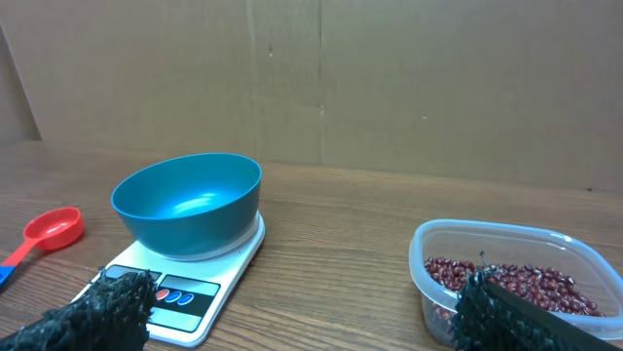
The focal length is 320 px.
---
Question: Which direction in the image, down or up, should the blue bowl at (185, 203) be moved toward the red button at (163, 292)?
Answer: Down.

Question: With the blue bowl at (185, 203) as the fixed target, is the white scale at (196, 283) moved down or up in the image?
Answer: Up.

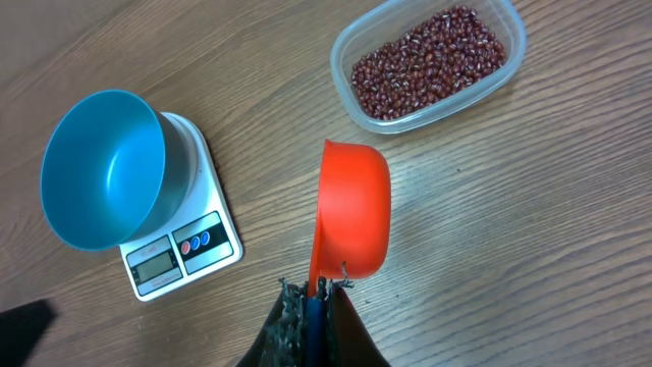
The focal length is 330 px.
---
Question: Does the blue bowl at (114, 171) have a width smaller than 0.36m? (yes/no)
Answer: Yes.

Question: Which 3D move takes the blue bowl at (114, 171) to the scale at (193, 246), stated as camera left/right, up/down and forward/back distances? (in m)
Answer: Right 0.107m; down 0.088m; back 0.020m.

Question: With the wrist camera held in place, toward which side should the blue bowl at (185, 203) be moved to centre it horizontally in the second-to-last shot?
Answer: Right.

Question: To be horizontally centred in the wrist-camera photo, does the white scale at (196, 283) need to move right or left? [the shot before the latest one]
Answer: Right.

